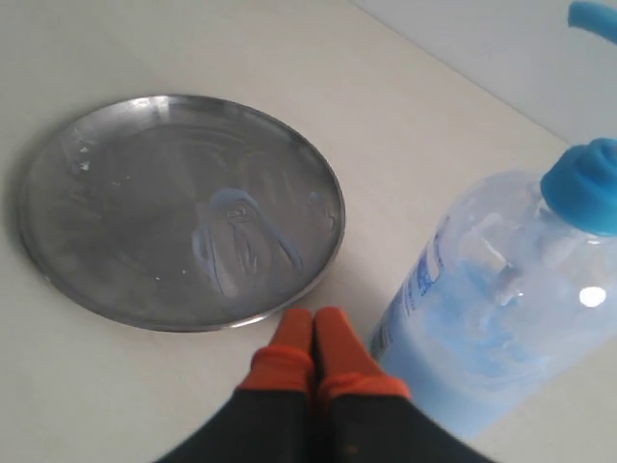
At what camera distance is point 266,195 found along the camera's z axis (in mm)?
421

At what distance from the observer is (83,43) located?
1.671ft

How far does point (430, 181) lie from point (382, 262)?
4.97 inches

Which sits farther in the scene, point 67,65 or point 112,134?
point 67,65

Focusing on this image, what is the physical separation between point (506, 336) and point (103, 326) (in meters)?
0.250

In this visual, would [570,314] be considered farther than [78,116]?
No

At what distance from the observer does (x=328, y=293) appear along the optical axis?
0.372 meters

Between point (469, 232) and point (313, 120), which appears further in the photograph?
point (313, 120)

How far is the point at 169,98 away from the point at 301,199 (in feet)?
0.537

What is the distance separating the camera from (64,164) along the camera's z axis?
1.293 feet

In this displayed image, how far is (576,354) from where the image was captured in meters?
0.206

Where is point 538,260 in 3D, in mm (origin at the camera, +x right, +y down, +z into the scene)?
(92, 19, 191)

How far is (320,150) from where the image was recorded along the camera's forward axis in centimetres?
48.1

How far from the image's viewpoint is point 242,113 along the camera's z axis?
1.532ft

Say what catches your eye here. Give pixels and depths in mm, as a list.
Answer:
- blue bottle (492,319): 202 mm
- table (405,145): 515 mm
- steel plate (115,193): 393 mm

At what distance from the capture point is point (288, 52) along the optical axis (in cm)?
58.6

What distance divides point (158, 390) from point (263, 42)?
433 millimetres

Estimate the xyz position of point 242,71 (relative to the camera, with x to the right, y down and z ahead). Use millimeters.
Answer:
(-73, -161, 540)
